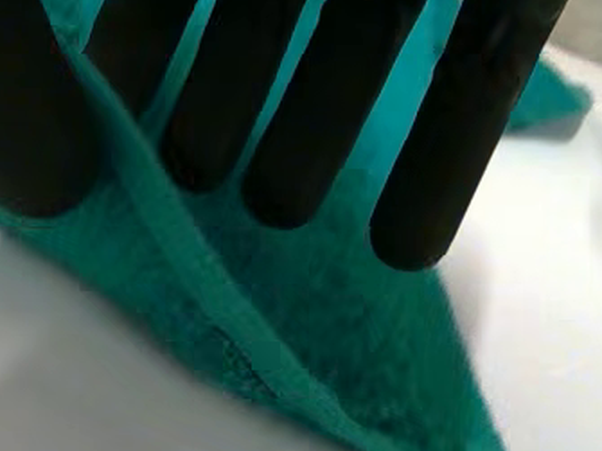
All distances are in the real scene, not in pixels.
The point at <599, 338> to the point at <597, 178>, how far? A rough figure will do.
Straight line: 13cm.
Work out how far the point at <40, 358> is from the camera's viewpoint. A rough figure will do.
About 11cm.
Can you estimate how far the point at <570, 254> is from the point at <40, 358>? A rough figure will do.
It's about 16cm.
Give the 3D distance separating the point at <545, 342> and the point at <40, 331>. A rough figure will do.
That's roughly 11cm.
